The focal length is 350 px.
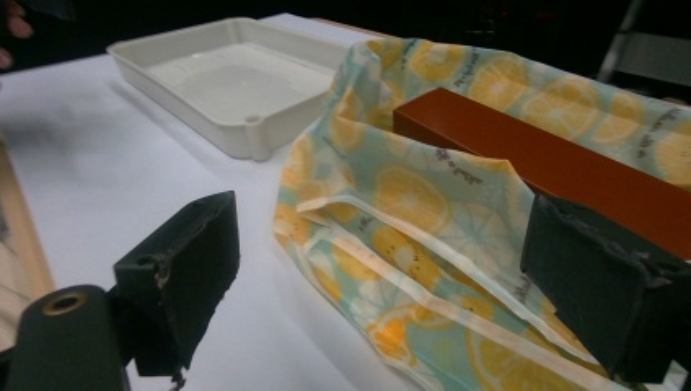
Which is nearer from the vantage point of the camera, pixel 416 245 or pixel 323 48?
pixel 416 245

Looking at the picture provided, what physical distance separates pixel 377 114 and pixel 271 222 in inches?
4.17

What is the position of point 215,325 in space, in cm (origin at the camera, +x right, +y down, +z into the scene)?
(-6.8, 6.8, 18.7)

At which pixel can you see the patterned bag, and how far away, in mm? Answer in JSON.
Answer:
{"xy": [424, 214], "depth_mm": 200}

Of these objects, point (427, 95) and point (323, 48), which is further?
point (323, 48)

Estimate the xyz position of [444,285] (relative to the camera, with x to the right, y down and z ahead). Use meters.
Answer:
(0.051, 0.045, 0.179)

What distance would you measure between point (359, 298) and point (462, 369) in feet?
0.189

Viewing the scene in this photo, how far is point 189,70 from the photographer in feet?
1.584

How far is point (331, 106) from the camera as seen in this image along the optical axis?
0.280m

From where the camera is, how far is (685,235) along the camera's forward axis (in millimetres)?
152

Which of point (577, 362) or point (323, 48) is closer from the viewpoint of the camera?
point (577, 362)

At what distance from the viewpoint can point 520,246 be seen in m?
0.161

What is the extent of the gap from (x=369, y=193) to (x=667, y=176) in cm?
15.7

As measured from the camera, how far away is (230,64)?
19.60 inches

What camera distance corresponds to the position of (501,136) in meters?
0.216

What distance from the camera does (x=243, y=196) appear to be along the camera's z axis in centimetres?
27.1

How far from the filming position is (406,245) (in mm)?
197

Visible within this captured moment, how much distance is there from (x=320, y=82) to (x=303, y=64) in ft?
0.221
